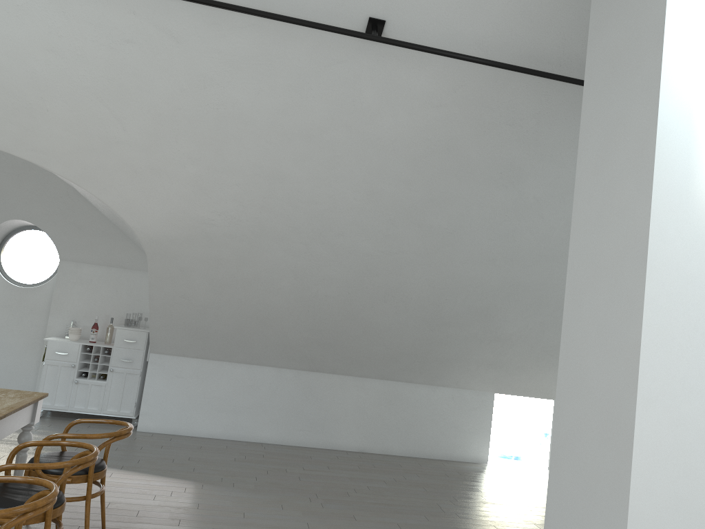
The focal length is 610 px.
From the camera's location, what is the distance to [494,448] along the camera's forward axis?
20496 mm

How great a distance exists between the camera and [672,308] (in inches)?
112

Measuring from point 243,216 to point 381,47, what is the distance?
2.07 m

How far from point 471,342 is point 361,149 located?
3144 millimetres

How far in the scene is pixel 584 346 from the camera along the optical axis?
3.25 metres

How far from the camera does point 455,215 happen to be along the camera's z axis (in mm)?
5575

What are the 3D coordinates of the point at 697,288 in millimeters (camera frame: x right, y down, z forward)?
(1631, 199, 2889)

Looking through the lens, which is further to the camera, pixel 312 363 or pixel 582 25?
pixel 312 363

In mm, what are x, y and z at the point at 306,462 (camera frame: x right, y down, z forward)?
(-510, 2374, 6699)

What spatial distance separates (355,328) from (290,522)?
252 centimetres

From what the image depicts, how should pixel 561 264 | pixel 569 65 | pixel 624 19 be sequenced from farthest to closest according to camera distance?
pixel 561 264 → pixel 569 65 → pixel 624 19

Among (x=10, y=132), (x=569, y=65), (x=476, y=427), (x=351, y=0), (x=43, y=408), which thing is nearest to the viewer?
(x=351, y=0)

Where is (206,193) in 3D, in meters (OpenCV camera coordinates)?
(-1.28, -0.46, 5.35)

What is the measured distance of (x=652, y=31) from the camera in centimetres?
308

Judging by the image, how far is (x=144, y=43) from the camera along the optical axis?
4.29 m

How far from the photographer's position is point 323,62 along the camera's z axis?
4409 millimetres

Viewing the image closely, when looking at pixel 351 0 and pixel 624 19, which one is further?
pixel 351 0

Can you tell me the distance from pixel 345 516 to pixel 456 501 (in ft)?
4.66

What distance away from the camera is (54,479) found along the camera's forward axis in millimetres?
3692

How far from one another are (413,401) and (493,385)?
106 centimetres

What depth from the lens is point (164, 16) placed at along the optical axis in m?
4.14

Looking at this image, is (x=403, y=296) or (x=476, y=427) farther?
(x=476, y=427)

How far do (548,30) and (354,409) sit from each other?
5.07 metres
